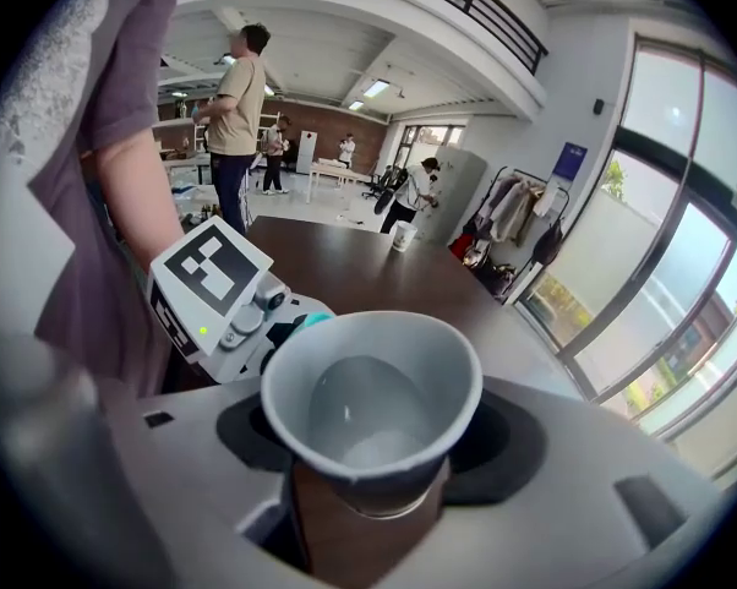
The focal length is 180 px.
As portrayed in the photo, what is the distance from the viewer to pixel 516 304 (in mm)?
2191

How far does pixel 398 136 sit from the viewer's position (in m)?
4.792

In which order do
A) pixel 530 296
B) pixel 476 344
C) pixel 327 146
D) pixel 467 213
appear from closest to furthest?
pixel 476 344 → pixel 530 296 → pixel 467 213 → pixel 327 146

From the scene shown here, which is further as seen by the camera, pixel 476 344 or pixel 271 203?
pixel 271 203

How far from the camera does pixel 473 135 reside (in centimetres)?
225.7

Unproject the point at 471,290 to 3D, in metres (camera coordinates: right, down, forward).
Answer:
(0.341, -0.008, 0.559)

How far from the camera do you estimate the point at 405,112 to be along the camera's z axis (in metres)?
4.017

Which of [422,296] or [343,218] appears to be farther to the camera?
[343,218]

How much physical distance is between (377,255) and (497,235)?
1.952 m

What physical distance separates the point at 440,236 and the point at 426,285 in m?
2.895

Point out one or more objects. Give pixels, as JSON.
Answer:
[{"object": "cup", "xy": [371, 403]}]

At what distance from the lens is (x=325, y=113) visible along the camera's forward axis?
174.42 inches

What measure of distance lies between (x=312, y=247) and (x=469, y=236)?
96.97 inches

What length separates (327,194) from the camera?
3.951 m

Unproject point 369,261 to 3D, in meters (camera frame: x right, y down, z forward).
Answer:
(0.002, -0.094, 0.518)

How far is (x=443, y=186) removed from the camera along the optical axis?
2.572 metres

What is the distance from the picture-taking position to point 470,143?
235.6 cm

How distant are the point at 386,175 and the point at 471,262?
3895mm
